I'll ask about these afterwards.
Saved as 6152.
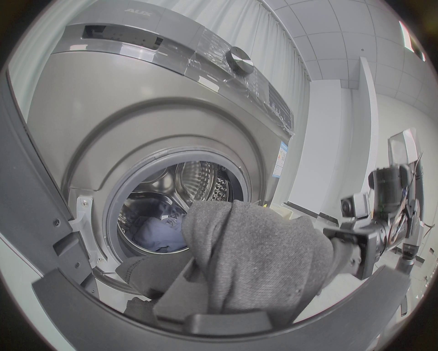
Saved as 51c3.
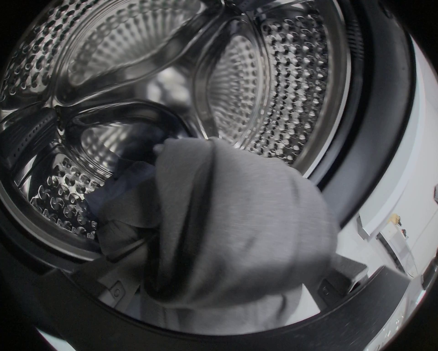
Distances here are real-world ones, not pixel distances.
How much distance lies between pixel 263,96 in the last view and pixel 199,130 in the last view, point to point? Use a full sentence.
Measured point to point, pixel 263,96 in the last view and pixel 199,130 in the last view are 202mm apart.

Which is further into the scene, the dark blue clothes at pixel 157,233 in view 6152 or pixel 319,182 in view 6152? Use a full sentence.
Of the dark blue clothes at pixel 157,233 in view 6152 and pixel 319,182 in view 6152, the one with the larger depth is pixel 319,182 in view 6152.

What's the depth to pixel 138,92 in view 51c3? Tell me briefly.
Pixel 138,92 in view 51c3 is at a depth of 154mm.

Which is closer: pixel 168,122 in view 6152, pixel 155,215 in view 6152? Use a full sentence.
Of pixel 168,122 in view 6152 and pixel 155,215 in view 6152, the lower depth value goes to pixel 168,122 in view 6152.

